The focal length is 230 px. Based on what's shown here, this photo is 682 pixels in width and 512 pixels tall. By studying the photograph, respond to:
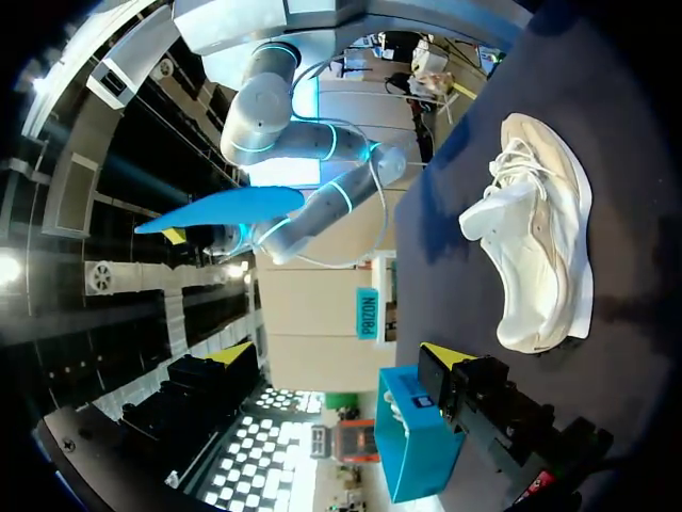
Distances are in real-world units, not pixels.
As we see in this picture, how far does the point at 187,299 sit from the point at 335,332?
4549 millimetres

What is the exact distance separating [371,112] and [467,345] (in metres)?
2.61

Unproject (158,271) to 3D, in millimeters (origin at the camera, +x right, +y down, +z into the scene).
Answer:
(-3987, 222, 3790)

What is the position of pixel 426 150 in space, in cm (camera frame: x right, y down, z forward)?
(96.2, -121.2, 213.2)

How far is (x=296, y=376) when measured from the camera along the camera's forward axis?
8.256 feet

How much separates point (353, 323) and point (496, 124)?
2.35 m

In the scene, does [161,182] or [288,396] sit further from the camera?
[288,396]

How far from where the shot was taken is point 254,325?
7.20 metres

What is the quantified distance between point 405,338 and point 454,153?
0.71 metres

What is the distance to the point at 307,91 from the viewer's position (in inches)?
58.06

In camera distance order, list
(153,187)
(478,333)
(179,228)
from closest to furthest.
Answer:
(179,228) < (478,333) < (153,187)

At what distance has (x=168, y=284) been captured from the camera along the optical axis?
13.612ft

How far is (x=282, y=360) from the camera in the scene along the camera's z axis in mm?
2498

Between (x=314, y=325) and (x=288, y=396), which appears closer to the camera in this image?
(x=314, y=325)

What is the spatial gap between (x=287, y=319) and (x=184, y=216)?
232.5cm

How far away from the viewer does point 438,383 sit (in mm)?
76

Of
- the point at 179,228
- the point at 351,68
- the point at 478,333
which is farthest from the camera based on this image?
the point at 351,68

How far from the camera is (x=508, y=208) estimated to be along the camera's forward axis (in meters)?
0.19

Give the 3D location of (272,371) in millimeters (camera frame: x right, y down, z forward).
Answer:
(-844, 1392, 2518)

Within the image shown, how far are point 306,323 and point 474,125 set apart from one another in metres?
2.40

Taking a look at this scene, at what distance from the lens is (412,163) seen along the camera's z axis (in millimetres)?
1958

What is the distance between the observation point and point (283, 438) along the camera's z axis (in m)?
5.39

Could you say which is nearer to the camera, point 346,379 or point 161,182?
point 346,379
